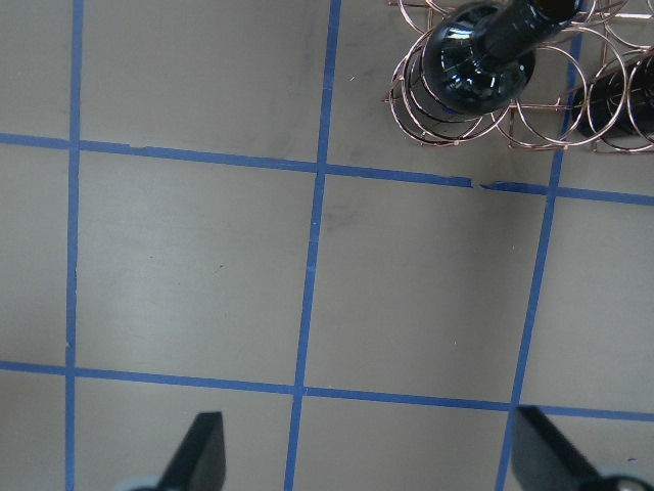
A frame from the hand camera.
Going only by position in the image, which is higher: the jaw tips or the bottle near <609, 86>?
the bottle near <609, 86>
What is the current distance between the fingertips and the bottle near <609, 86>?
~36.7cm
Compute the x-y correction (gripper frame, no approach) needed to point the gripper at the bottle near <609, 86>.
21.8cm to the right, 16.8cm up
